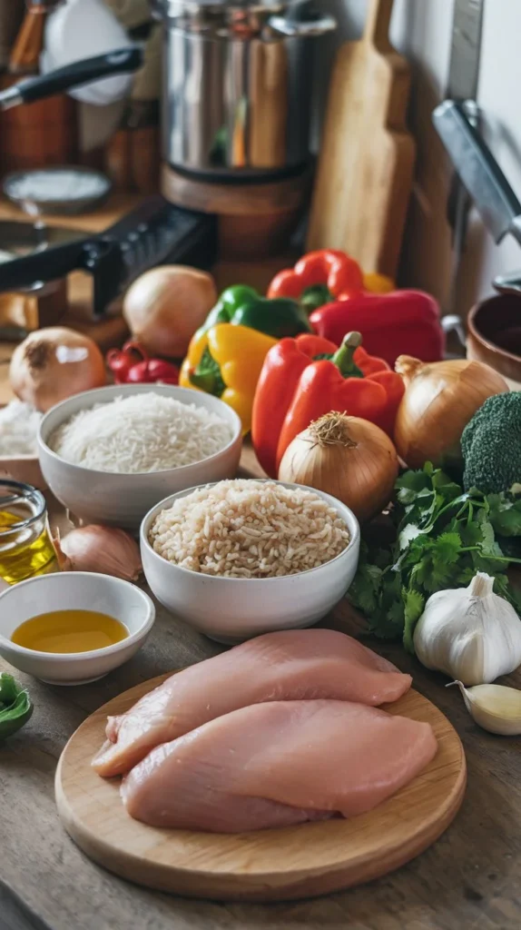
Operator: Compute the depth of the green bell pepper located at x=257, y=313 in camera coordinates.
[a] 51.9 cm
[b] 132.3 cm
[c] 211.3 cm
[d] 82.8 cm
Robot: b
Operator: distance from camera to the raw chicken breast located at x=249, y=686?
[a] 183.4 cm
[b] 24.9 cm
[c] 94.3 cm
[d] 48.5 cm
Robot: c
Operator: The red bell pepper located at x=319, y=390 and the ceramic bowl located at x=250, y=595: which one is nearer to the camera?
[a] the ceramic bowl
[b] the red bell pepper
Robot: a
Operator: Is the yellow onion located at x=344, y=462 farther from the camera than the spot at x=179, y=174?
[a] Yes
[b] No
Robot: b
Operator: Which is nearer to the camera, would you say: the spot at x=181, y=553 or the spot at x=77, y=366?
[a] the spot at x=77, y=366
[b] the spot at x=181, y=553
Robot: b
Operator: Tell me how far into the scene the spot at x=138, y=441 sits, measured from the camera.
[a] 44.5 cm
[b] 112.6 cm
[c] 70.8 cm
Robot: b
